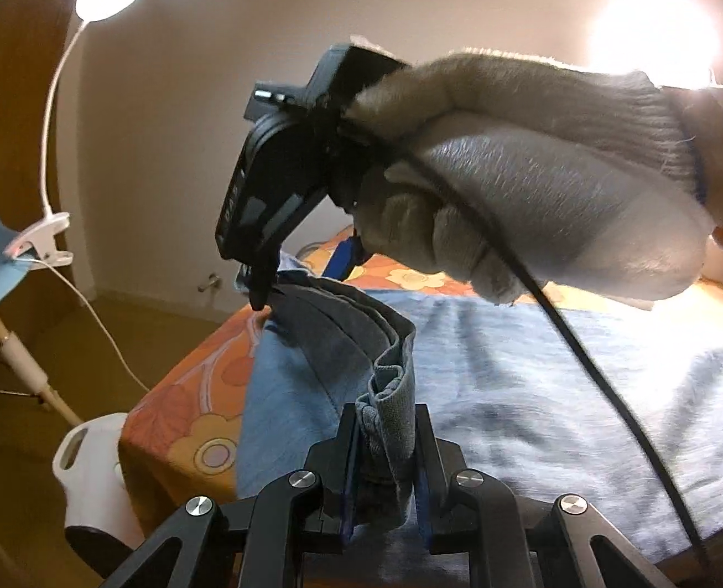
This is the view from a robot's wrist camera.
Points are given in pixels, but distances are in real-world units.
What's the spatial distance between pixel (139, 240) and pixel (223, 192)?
0.424 m

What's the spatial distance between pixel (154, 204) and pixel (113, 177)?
0.258 m

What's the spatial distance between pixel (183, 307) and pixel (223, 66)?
0.739 m

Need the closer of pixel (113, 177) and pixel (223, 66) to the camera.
pixel (223, 66)

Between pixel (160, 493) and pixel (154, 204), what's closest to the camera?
pixel (160, 493)

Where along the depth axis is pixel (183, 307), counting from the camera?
1.005 m

